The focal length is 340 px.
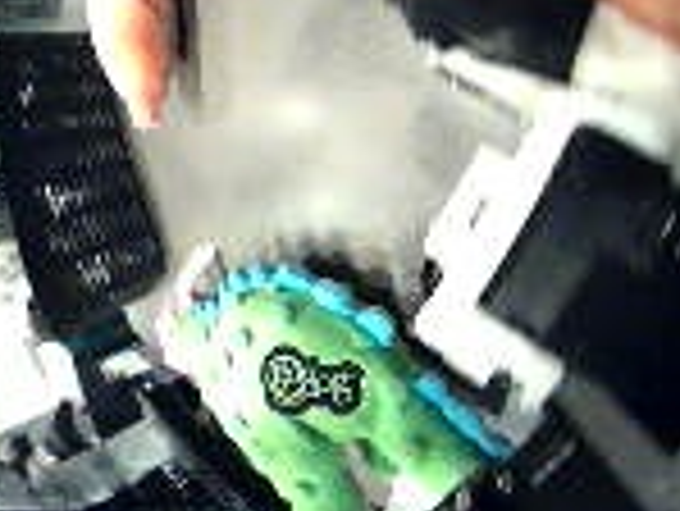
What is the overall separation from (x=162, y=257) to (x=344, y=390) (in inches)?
11.88

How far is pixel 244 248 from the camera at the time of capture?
22.3cm

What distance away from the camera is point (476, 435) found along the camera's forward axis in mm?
107

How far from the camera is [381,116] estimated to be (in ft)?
0.390

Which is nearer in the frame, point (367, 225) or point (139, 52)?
point (367, 225)

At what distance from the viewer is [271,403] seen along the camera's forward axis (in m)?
0.135

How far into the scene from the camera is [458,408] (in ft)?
0.369

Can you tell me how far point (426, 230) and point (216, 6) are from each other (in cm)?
17.1

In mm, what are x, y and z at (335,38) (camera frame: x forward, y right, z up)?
(118, -4, 84)

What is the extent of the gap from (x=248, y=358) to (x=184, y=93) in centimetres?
18.0

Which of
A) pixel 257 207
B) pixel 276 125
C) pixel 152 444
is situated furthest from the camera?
pixel 152 444

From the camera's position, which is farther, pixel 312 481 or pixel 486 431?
pixel 312 481

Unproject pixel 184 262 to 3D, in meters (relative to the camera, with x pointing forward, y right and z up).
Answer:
(0.315, -0.144, -0.010)

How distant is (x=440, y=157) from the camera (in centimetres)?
10.9

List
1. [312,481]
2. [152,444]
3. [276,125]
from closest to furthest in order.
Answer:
1. [312,481]
2. [276,125]
3. [152,444]

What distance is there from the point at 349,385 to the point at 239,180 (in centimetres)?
13.2

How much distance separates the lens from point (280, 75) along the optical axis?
0.477 ft

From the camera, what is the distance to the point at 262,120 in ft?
0.543

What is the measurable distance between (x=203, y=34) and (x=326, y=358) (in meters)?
0.193

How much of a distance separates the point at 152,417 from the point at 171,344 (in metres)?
0.522

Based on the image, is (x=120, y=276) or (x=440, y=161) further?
(x=120, y=276)

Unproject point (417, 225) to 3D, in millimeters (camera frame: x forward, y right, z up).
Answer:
(127, 29, 11)

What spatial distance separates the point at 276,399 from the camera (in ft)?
0.440
